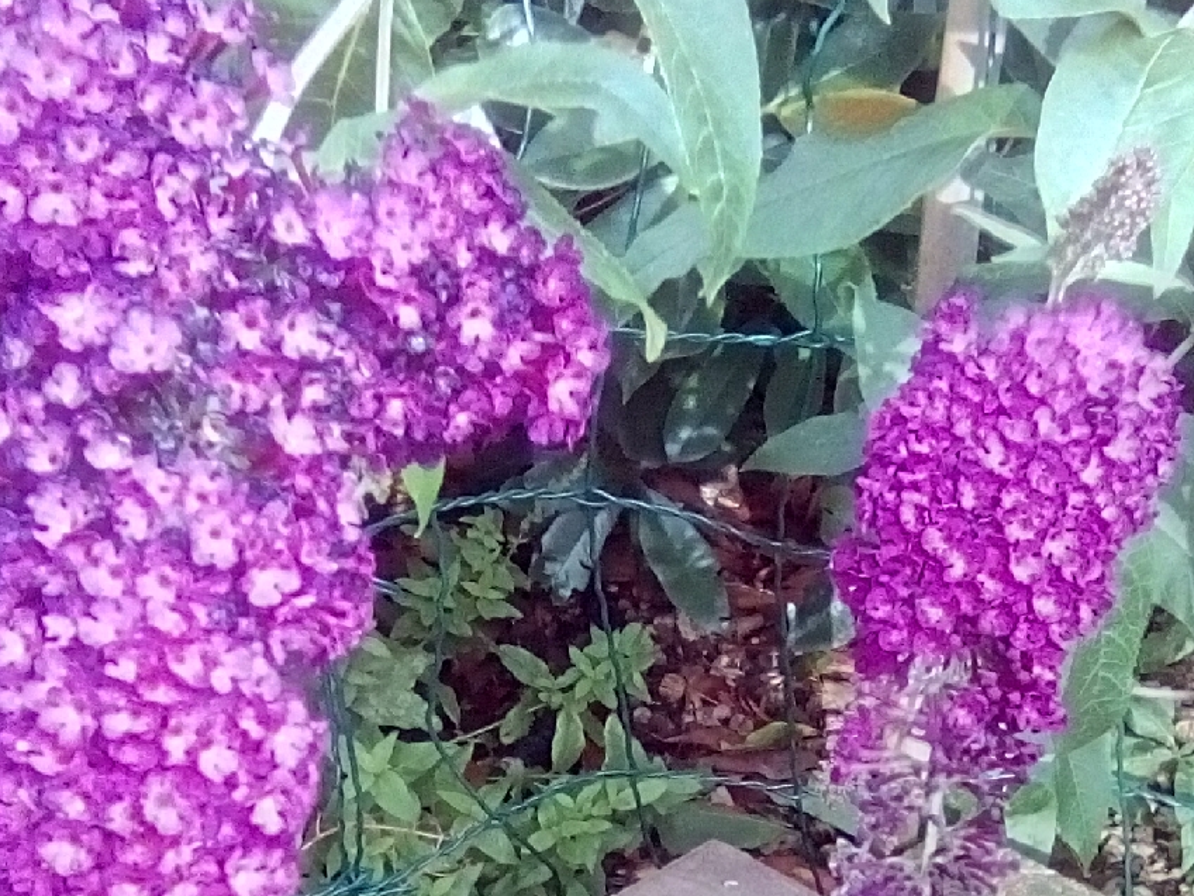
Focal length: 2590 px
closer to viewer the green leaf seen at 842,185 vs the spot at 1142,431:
spot at 1142,431
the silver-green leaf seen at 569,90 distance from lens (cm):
61
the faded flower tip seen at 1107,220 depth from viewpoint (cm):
55
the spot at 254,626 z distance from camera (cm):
50
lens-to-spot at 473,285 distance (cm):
52
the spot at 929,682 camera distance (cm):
59
